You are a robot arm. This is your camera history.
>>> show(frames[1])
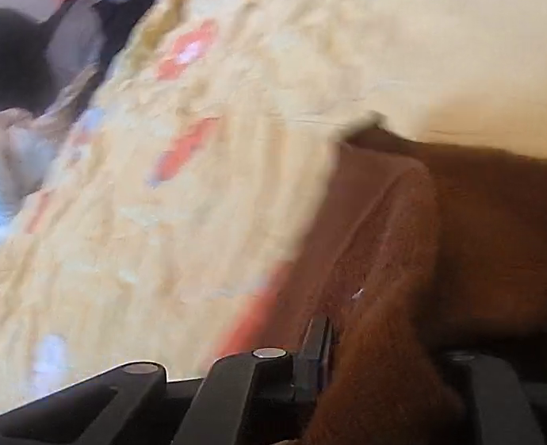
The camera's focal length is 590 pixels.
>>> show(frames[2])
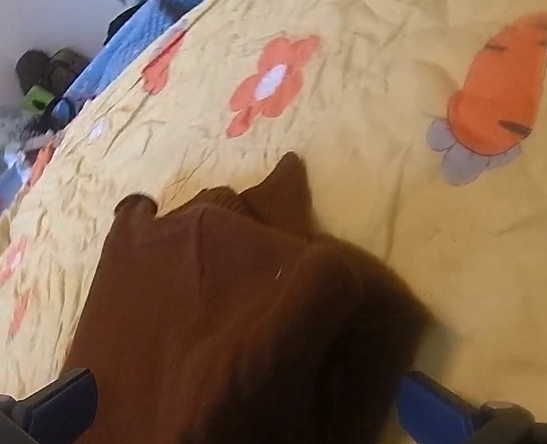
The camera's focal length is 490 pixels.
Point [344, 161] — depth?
Approx. 24.2 cm.
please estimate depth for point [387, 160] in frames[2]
Approx. 21.9 cm.
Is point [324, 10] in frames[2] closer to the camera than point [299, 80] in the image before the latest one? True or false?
True.
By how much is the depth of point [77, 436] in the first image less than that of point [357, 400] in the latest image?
7.1 cm.
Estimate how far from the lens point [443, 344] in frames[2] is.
Approx. 15.4 cm.
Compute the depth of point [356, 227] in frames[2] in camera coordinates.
Approx. 21.2 cm.
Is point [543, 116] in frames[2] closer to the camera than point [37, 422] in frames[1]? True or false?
False.
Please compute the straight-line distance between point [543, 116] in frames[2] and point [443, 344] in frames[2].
Approx. 9.5 cm.
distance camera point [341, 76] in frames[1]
Approx. 41.3 cm.
